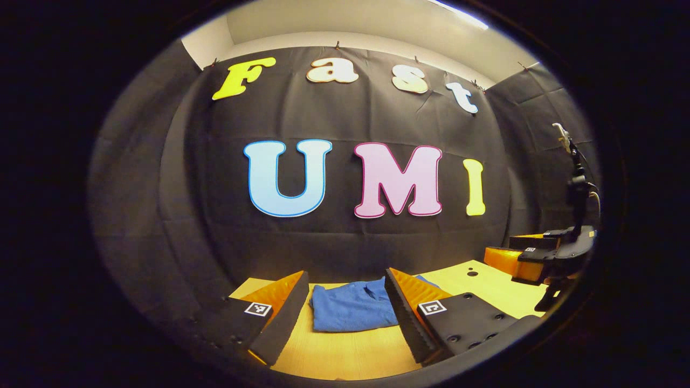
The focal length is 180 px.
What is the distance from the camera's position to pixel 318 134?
0.608 metres

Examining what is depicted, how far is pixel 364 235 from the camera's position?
63.0 centimetres

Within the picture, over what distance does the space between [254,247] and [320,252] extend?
268 mm

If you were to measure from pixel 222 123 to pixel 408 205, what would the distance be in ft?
2.901

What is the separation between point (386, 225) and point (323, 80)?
0.770 m

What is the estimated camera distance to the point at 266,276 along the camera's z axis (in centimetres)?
61.3

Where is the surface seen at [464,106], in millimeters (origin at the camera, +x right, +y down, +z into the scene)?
(682, -590, 665)

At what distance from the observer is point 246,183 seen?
22.68 inches

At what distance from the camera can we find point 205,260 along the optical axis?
557 millimetres

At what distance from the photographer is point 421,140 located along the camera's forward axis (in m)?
0.638

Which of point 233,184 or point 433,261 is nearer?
point 233,184

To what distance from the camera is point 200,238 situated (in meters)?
0.549

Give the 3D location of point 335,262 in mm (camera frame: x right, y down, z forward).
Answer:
(-34, 286, 627)

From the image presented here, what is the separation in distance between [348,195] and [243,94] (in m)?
0.727

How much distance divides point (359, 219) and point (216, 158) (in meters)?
0.649

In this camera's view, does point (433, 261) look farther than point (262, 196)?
Yes

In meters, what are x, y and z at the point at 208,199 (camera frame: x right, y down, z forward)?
(-0.570, 0.006, 0.559)

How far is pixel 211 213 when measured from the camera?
0.565 metres

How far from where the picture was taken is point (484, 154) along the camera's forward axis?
66.7cm

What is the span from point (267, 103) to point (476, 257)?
1331 millimetres
